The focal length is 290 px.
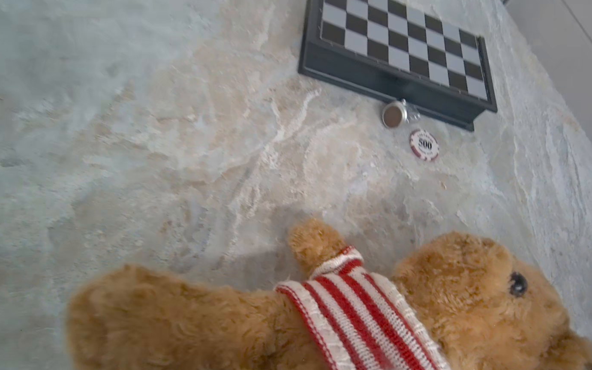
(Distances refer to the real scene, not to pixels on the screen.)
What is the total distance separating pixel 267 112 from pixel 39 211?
0.207m

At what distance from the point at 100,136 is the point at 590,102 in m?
0.741

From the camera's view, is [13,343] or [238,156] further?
[238,156]

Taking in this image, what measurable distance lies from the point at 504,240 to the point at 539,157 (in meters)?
0.165

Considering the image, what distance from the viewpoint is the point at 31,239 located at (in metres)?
0.213

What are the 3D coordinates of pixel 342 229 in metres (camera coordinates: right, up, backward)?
(0.047, -0.043, -0.280)

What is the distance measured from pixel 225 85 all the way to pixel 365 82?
6.44 inches

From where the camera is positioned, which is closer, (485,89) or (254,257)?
(254,257)

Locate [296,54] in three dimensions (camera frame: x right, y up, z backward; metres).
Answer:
(0.001, 0.142, -0.363)

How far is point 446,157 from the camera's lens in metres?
0.360

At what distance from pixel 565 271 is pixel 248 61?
45.1 centimetres

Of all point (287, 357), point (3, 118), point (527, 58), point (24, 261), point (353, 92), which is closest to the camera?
point (287, 357)

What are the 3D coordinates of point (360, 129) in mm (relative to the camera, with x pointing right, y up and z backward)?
(75, 57, -341)

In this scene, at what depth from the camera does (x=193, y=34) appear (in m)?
0.334

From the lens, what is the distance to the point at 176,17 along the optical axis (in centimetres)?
33.8

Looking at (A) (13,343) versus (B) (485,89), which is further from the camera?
(B) (485,89)

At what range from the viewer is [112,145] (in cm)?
25.8

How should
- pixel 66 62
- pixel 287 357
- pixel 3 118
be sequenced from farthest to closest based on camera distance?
pixel 66 62 → pixel 3 118 → pixel 287 357

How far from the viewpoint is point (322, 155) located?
31.1 cm

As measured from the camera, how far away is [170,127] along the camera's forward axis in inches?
11.01

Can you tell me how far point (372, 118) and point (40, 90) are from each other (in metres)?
0.321

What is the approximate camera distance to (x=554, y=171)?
0.409 meters

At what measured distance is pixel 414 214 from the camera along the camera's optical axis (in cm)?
31.1
